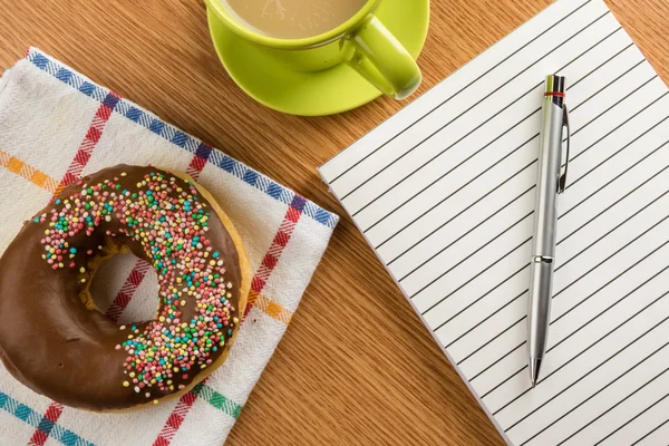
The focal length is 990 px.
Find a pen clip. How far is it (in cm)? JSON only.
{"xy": [568, 147], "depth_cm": 44.6}
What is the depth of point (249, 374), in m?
0.458
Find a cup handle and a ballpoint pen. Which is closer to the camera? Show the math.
Cup handle: pixel (384, 60), depth ≈ 37.7 cm
Ballpoint pen: pixel (545, 220), depth ≈ 44.6 cm
Comparison: 37.7 < 44.6
Closer: cup handle
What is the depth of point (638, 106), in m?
0.452
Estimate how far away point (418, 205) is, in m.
0.455
